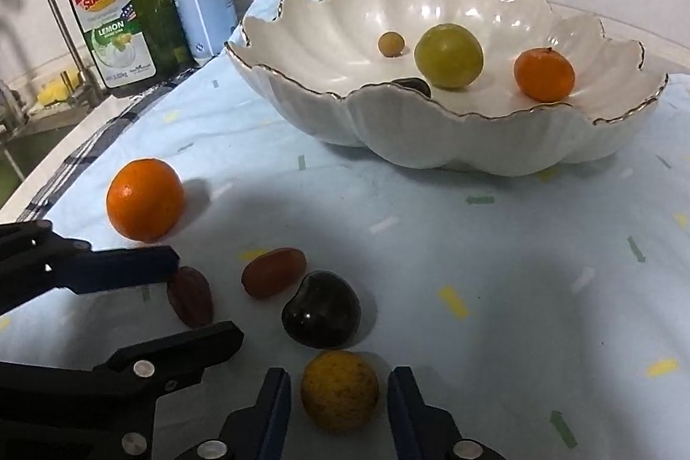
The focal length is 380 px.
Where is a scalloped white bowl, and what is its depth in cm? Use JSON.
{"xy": [314, 60], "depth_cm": 26.8}
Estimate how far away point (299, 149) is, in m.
0.223
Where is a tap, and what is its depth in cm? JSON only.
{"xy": [87, 91], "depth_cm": 37.8}
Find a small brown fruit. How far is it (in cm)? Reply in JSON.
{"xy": [191, 299], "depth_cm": 15.3}
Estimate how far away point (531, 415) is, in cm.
11.6
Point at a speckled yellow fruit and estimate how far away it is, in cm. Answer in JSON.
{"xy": [338, 391], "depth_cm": 11.4}
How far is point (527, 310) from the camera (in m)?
0.141
